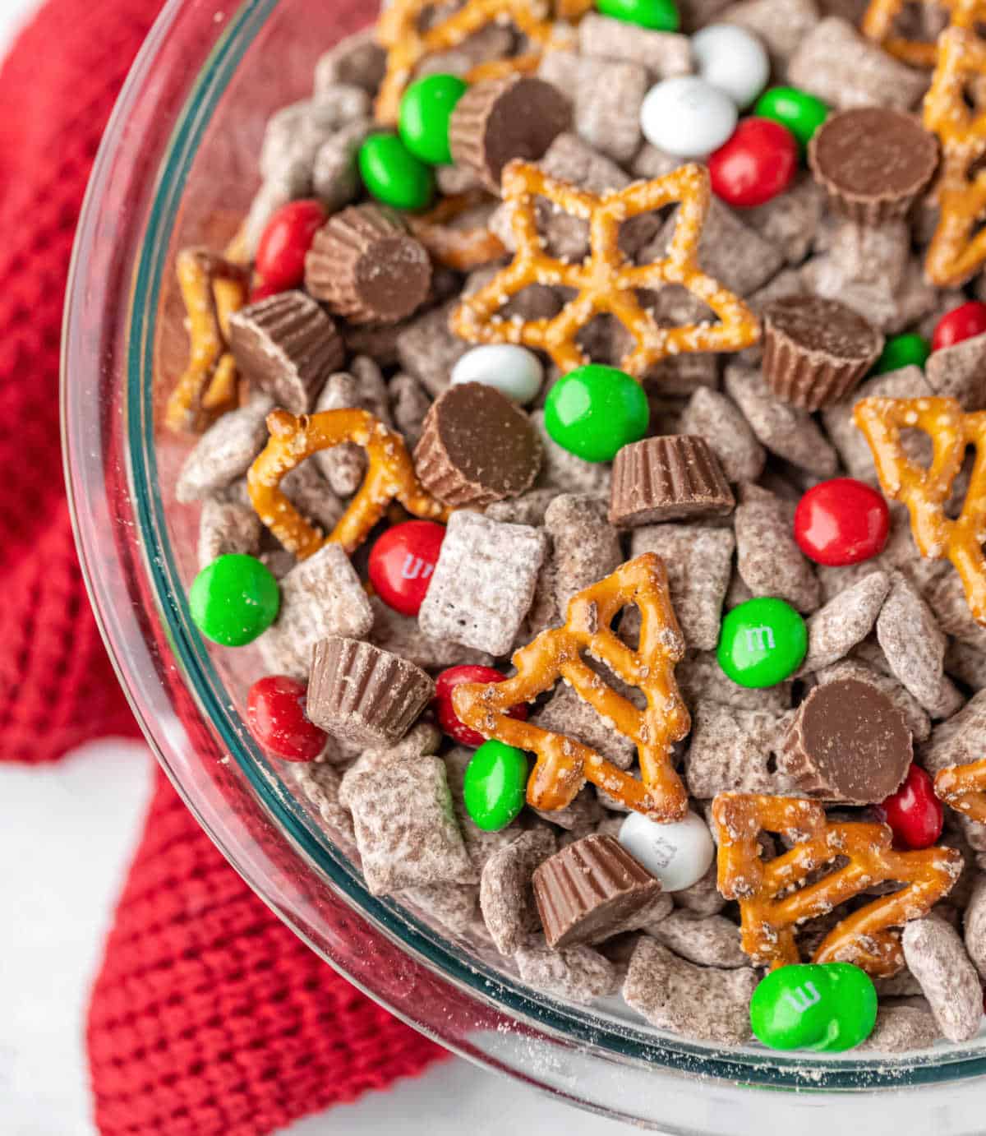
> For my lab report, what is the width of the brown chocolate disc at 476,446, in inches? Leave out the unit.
0.7
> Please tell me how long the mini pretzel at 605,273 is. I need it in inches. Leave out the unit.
1.6
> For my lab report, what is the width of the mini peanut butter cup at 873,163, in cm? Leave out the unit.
1.7
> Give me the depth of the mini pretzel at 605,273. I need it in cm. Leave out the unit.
25.7
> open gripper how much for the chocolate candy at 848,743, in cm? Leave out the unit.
1.6
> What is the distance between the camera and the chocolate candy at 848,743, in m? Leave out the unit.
0.235
